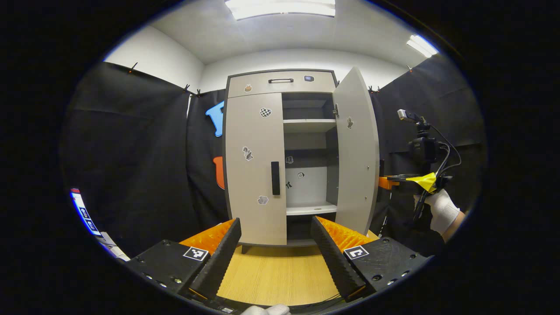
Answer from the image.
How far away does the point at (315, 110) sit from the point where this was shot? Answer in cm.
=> 80.4 centimeters.
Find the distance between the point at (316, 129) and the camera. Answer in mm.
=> Roughly 709 millimeters from the viewpoint.
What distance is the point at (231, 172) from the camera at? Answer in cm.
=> 55.2 centimeters from the camera.
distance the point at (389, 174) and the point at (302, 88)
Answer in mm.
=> About 991 millimeters.
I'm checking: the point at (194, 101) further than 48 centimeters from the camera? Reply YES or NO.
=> YES.
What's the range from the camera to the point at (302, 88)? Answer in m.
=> Depth: 0.538 meters.
